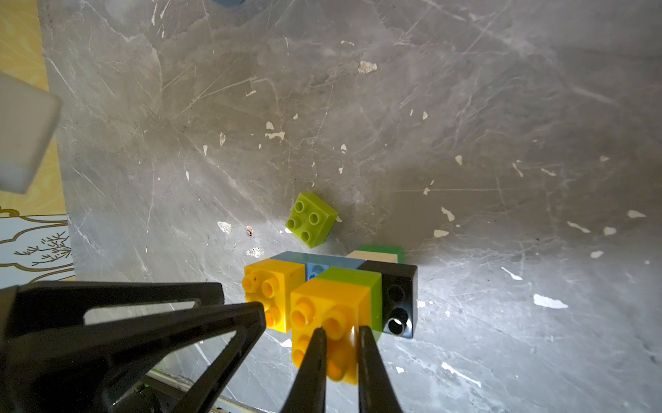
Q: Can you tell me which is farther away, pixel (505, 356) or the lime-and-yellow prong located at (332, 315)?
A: pixel (505, 356)
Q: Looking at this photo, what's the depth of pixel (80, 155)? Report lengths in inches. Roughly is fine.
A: 13
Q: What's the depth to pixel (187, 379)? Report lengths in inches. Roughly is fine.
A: 11
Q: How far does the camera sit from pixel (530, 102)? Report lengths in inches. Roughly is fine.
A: 5
